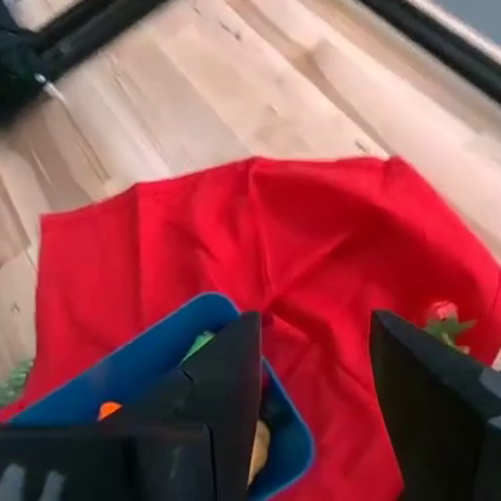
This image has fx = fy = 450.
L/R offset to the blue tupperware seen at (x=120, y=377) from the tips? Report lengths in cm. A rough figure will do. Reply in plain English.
Laterally, the blue tupperware seen at (x=120, y=377) lies away from the gripper tips by 12 cm to the left.
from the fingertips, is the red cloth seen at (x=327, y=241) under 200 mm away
Nope
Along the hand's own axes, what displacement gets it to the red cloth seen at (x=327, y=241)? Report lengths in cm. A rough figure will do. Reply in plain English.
In gripper coordinates, the offset from the fingertips to the red cloth seen at (x=327, y=241) is 3 cm to the right, 6 cm down and 24 cm forward.
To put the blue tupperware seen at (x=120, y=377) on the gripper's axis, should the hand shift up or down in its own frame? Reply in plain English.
In the gripper's frame, pointing straight at the blue tupperware seen at (x=120, y=377) requires the gripper to move down.
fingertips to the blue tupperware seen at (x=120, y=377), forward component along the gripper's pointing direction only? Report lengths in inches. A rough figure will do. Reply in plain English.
Only counting the approach direction, the blue tupperware seen at (x=120, y=377) is forward of the fingertip plane by 7 in.
